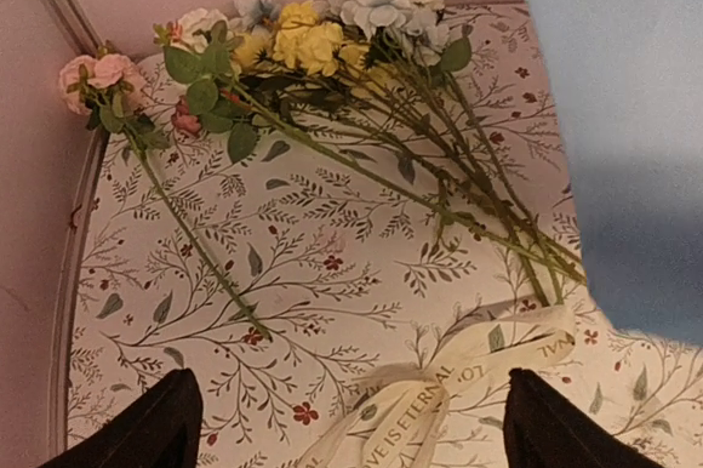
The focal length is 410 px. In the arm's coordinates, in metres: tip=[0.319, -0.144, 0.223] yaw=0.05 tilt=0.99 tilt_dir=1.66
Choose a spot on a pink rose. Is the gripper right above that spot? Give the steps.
Pink rose: pixel (186, 123)
Where the gripper would land: (371, 408)
Error right in the picture: about -0.186 m
Error up in the picture: about 0.265 m
Picture right, in the arm's axes = (cos(yaw), sin(yaw)) = (cos(0.05), sin(0.05)) = (0.999, 0.050)
Picture up, in the arm's axes = (-sin(yaw), cos(yaw)) = (-0.050, 0.999)
Move = error right * picture right + error up * picture up = -0.186 * (0.999, 0.050) + 0.265 * (-0.050, 0.999) = (-0.199, 0.255) m
Goal = tip + move = (0.319, -0.144) + (-0.199, 0.255) = (0.120, 0.111) m
Distance to move = sqrt((-0.199)^2 + 0.255^2) = 0.323 m
Lined up (within 0.02 m)? 0.323 >= 0.02, so no
